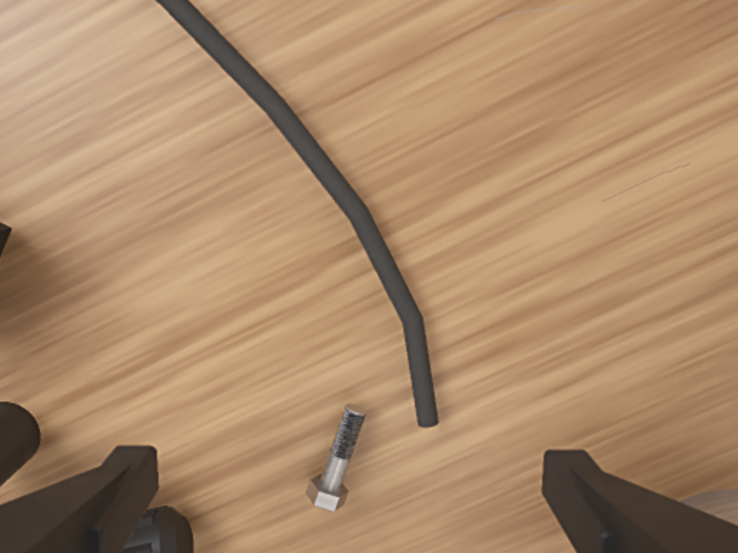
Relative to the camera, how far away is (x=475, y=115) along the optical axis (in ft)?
0.508

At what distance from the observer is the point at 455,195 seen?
0.158 m

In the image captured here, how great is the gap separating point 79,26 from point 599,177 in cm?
13.2

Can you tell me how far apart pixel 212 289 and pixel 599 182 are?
10.1cm

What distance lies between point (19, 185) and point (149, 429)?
71 mm

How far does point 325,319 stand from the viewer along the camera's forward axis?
16.2cm

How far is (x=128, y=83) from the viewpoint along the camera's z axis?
0.493 ft

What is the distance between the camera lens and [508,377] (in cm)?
16.7

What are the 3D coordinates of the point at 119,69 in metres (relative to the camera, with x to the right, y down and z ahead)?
(-0.061, -0.050, 0.150)

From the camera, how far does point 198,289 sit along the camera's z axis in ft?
0.524

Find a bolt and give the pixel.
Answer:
(338, 462)

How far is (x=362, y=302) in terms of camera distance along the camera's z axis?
16.2 centimetres

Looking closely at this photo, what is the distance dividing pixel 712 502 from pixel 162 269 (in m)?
0.155

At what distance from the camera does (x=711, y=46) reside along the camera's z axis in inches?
6.07

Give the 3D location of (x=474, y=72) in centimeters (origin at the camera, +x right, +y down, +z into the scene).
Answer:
(2.5, -4.9, 15.3)

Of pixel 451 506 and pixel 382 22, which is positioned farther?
pixel 451 506
